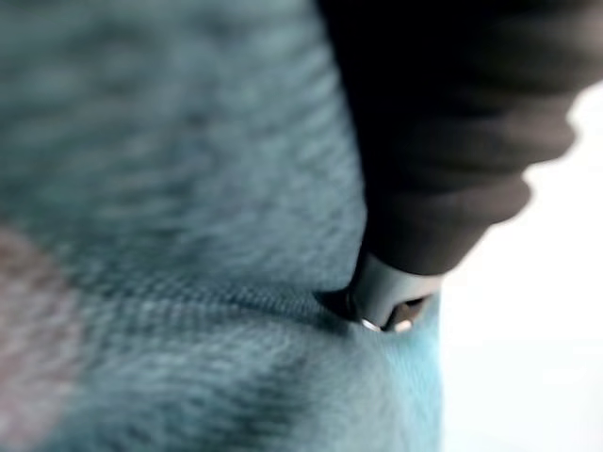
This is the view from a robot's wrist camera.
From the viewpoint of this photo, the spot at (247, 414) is 10.8 centimeters away.
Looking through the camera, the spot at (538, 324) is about 53.0 centimeters away.
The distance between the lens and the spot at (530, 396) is 50.3 centimeters.
